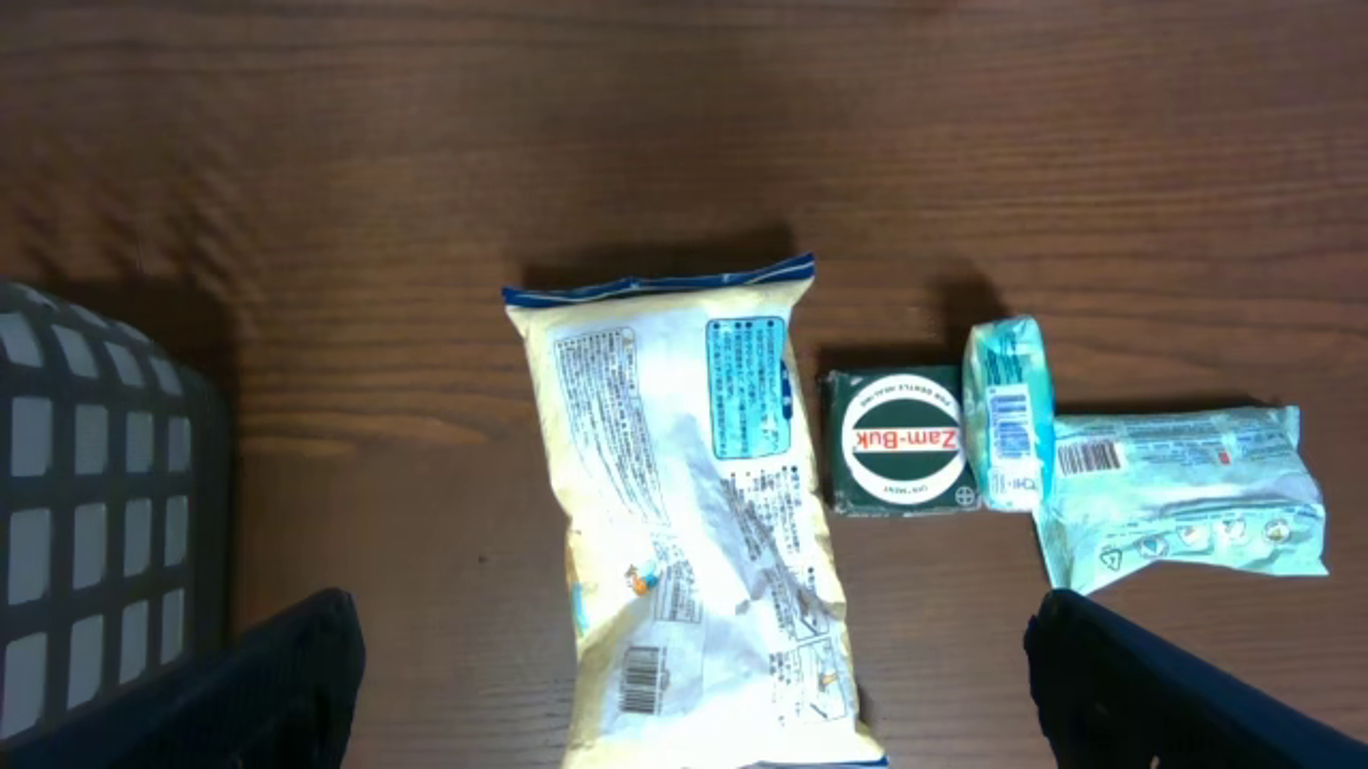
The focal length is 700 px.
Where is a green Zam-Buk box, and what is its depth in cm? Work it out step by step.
Pixel: (900, 468)
Edges: (897, 370), (906, 515)
Apparent span = √((906 − 897)² + (515 − 370)²) = 145 px
Physical span ≈ 6.2 cm
Depth = focal length × physical span / apparent span = 700 × 6.2 / 145 = 29.9 cm
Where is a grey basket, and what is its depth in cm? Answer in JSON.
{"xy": [116, 436], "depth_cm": 23.5}
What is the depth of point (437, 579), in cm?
31.7
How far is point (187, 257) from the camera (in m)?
0.33
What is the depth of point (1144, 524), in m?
0.29
